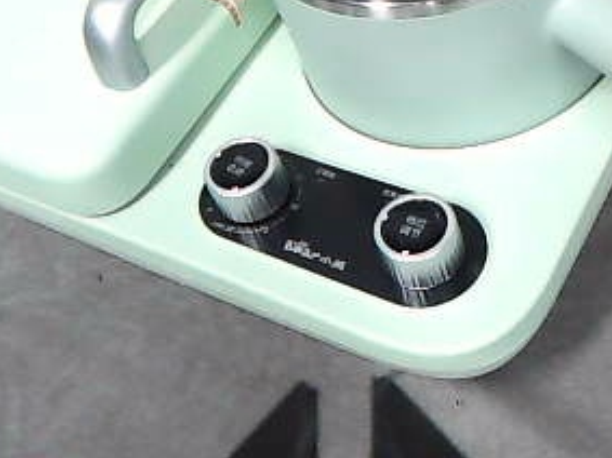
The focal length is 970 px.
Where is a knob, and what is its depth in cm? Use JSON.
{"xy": [416, 227], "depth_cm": 37.7}
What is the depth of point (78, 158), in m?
0.427
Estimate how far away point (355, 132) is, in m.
0.438
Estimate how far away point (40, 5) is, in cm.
49.1
